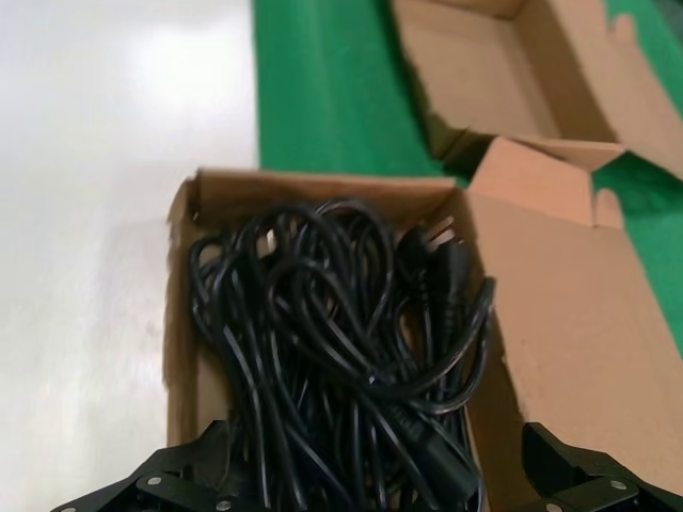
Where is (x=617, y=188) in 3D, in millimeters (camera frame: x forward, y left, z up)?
(446, -294, 75)

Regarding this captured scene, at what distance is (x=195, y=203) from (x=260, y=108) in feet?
0.398

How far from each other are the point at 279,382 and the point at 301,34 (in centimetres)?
32.1

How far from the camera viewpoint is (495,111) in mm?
437

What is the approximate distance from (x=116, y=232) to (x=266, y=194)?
0.339 feet

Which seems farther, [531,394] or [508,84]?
[508,84]

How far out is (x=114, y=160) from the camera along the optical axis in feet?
0.968

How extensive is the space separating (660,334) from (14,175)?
0.521 metres

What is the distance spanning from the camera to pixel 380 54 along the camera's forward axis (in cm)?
41.2

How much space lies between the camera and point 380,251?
11.03 inches

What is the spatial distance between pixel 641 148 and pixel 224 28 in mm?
423

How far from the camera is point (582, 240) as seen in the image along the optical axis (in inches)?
14.52

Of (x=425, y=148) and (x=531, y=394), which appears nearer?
(x=531, y=394)

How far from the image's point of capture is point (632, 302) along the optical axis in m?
0.368

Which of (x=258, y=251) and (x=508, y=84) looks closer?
(x=258, y=251)

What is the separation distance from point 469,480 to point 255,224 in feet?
0.587

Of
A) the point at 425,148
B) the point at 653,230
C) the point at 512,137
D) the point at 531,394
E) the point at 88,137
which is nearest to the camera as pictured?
the point at 531,394

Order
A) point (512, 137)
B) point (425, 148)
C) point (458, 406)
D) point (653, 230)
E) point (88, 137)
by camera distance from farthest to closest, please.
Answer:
point (653, 230) > point (425, 148) > point (512, 137) > point (88, 137) > point (458, 406)

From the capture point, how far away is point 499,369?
264 millimetres

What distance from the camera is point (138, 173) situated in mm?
297

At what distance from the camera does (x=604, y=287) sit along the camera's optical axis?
35.6 centimetres

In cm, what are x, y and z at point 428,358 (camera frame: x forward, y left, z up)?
(27.0, -5.5, -6.5)

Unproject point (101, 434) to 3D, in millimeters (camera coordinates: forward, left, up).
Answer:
(228, 133, -97)
